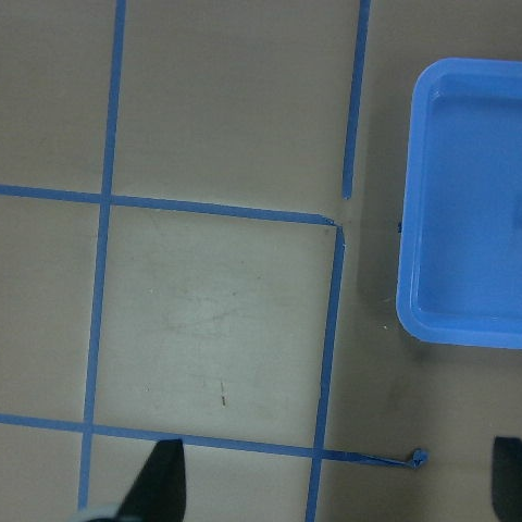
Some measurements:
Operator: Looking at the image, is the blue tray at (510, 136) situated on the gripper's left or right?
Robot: right
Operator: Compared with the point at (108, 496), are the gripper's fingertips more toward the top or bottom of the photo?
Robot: top
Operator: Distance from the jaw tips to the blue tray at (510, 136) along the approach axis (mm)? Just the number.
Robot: 348
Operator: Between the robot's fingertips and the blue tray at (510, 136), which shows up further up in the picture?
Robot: the blue tray at (510, 136)
